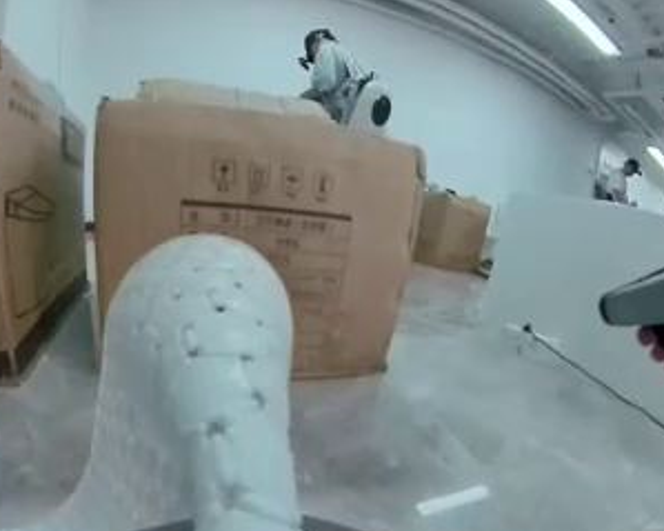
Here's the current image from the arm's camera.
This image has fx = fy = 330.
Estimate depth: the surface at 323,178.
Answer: 54.4 cm
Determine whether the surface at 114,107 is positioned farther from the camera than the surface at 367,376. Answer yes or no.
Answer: no
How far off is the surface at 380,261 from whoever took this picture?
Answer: 62.1 cm
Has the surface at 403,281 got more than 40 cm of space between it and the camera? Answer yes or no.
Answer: yes
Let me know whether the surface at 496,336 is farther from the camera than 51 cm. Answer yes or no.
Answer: yes
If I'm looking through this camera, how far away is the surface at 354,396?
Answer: 58.3 cm
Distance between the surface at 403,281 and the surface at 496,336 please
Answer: 72.5 cm
